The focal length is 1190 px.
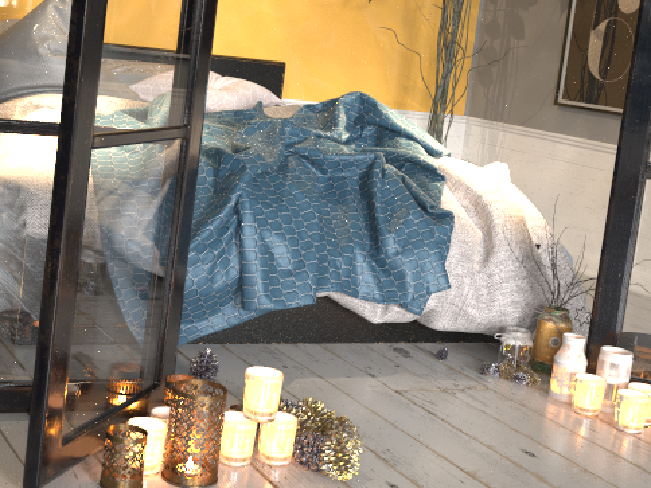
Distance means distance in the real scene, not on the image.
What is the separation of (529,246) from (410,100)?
247 centimetres

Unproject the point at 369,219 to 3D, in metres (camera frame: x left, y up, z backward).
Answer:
(-0.13, 0.07, -3.57)

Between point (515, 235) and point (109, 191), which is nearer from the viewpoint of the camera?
point (109, 191)

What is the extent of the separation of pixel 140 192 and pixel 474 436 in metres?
1.05

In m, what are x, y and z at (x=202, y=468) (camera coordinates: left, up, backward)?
(0.24, -0.44, -2.35)

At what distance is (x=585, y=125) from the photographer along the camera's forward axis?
551 centimetres

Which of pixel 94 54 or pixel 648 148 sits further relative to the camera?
pixel 648 148

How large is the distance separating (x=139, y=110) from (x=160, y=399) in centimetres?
73

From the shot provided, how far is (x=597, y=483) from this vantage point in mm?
2726

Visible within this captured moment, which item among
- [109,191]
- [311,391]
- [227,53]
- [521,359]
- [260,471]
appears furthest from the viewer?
[227,53]

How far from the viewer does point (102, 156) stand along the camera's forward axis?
7.35 ft

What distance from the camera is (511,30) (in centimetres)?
598

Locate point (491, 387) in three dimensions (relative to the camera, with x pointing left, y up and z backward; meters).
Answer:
(-0.46, -0.40, -3.38)

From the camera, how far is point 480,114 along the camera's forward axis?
6.19 m

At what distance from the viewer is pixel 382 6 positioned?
5914mm

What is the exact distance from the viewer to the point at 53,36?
8.19 ft

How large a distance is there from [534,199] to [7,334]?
366 centimetres

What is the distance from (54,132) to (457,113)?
156 inches

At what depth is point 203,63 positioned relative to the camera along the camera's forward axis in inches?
104

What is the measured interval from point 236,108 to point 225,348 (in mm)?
1402

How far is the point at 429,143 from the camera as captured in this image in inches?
156

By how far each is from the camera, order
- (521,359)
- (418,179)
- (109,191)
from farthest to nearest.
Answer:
(418,179), (521,359), (109,191)

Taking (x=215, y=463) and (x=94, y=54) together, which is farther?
(x=215, y=463)
